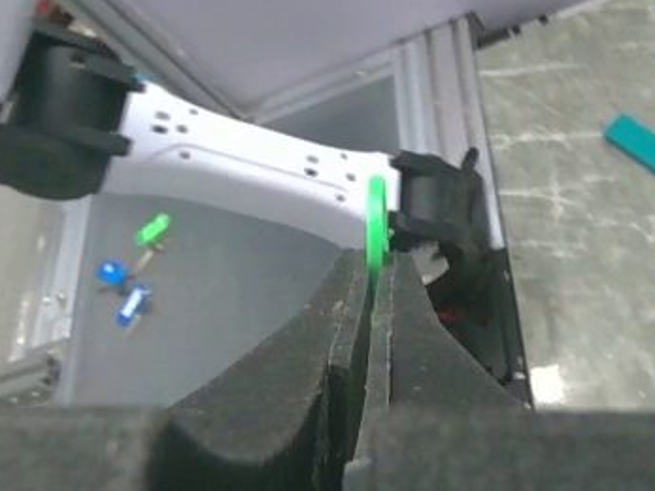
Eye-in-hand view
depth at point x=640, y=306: 24.4in
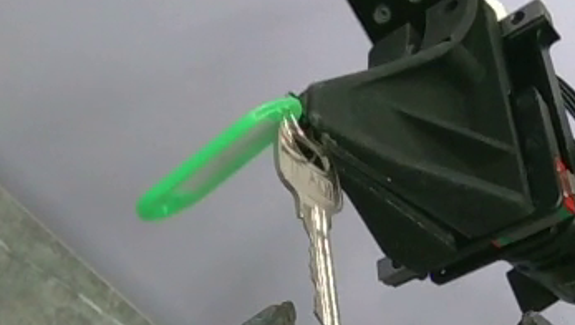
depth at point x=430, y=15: 10.8in
